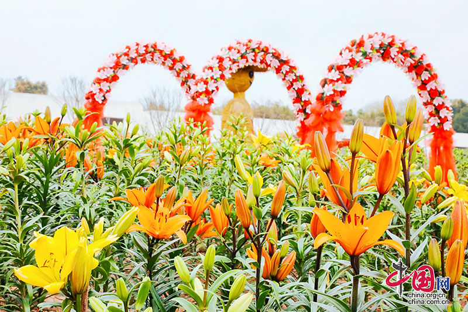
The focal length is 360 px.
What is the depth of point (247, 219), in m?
0.739
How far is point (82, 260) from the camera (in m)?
0.593
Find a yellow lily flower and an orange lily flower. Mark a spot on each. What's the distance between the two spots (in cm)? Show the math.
Yellow lily flower: at (51, 260), depth ≈ 61.6 cm
Orange lily flower: at (355, 230), depth ≈ 63.1 cm
Gap in the image plane ≈ 52.8 cm
Depth gap = 63.1 - 61.6 = 1.5 cm
Total distance = √(gap in the image plane² + depth gap²) = √(52.8² + 1.5²) = 52.8 cm
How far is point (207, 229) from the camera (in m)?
0.910
